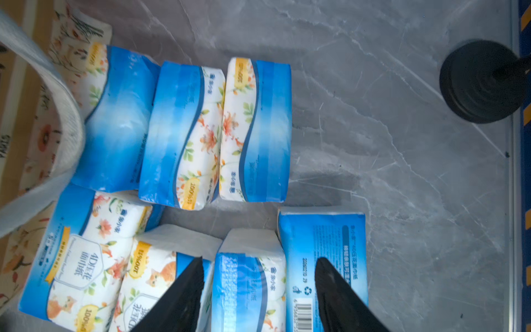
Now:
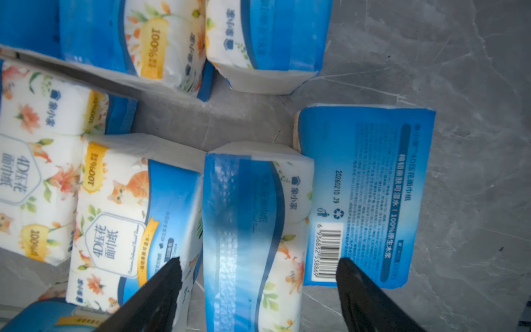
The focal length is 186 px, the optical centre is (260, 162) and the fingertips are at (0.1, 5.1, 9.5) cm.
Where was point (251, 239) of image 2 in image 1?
[246, 314]
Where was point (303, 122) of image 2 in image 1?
[280, 222]
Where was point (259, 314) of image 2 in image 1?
out of view
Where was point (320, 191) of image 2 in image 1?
[293, 273]
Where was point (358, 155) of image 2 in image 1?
[316, 247]
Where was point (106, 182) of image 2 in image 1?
[146, 270]
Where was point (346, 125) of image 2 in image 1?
[306, 227]
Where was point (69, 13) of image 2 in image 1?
[146, 176]
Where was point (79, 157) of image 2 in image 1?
[129, 251]
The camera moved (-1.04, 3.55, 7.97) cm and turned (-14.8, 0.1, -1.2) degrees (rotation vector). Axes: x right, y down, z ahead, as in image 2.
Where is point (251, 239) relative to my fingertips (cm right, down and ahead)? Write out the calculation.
Match in image 1: (246, 314)
Lens distortion: small
Without the rotation = (246, 314) rotated by (14.8, -0.1, 1.2) degrees = (246, 246)
Parallax in y = 246 - 239 = 7 px, too small to triangulate
Depth ≈ 10.9 cm
Right of the camera ≈ -0.5 cm
Down from the camera ≈ 4.2 cm
From the fingertips = (right, down, depth) - fingertips = (-0.5, 4.2, 10.9) - (0.1, 5.1, 9.5) = (-0.6, -0.9, 1.4) cm
Would the fingertips close on that exact spot? no
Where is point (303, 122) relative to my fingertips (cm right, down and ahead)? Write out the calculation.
Match in image 1: (280, 222)
Lens distortion: small, but non-square pixels can throw off triangulation
Depth ≈ 13.6 cm
Right of the camera = (x - centre x) · depth / focal length = (303 - 260) · 13.6 / 186 = 3.1 cm
Down from the camera = (y - centre y) · depth / focal length = (122 - 162) · 13.6 / 186 = -2.9 cm
From the fingertips = (right, down, depth) - fingertips = (3.1, -2.9, 13.6) - (0.1, 5.1, 9.5) = (3.0, -8.0, 4.1) cm
Would the fingertips close on that exact spot? no
